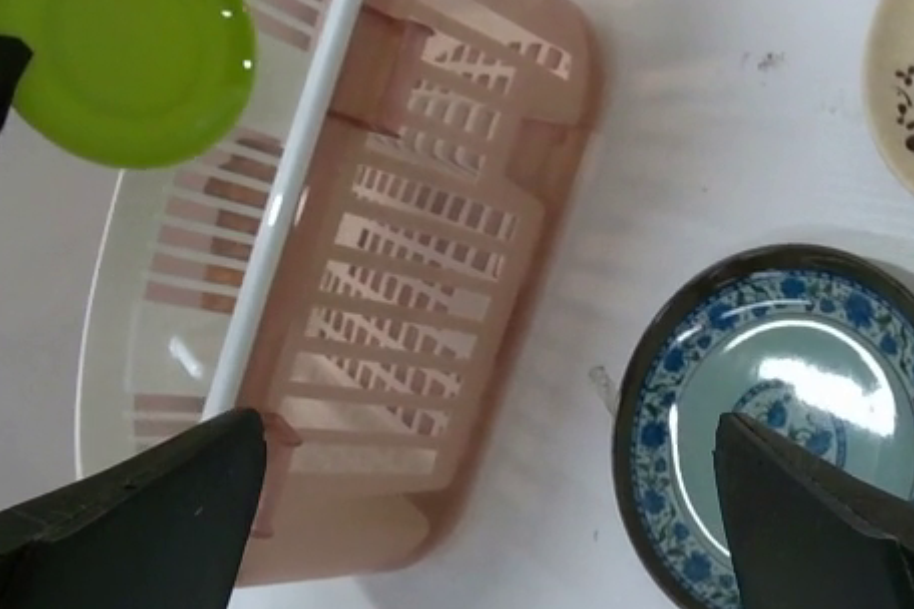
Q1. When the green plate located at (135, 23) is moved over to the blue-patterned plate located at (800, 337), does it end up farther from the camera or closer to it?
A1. closer

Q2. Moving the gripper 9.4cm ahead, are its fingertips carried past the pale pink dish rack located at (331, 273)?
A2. nope

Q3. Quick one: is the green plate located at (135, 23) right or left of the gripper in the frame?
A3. left

